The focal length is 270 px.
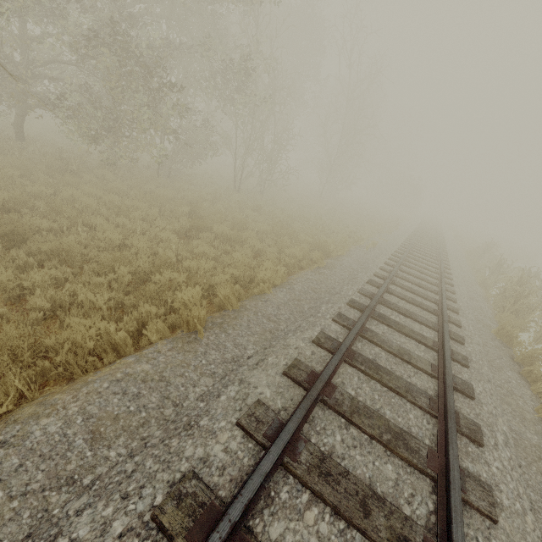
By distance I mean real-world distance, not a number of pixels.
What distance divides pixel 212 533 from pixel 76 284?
447 centimetres

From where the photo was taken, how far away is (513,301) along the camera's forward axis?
31.1ft

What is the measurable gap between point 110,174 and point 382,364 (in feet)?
38.1

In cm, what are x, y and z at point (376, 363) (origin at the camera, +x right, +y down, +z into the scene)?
(168, 148, 432)

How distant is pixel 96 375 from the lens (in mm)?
3154

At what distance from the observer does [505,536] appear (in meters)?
2.55

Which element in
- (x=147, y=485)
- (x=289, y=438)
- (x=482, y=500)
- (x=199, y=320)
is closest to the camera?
(x=147, y=485)

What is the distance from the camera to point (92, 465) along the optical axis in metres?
2.26

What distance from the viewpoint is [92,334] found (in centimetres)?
342

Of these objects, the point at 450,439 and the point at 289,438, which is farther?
the point at 450,439

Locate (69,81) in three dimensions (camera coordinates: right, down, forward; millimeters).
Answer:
(-8233, -7716, 11047)

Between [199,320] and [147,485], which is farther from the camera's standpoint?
[199,320]

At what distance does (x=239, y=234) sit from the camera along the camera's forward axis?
8789 mm

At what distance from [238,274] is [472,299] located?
28.9 ft

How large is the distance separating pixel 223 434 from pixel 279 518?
0.81 metres

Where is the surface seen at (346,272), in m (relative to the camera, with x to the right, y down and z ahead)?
(2.40, 0.04, 8.58)

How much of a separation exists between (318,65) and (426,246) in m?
22.5

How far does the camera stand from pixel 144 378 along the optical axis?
123 inches

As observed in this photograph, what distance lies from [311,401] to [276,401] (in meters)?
0.42

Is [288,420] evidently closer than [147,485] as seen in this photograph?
No

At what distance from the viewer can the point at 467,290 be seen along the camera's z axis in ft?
35.3

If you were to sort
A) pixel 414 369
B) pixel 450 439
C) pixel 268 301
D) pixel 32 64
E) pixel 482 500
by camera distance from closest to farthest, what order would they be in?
pixel 482 500 < pixel 450 439 < pixel 414 369 < pixel 268 301 < pixel 32 64
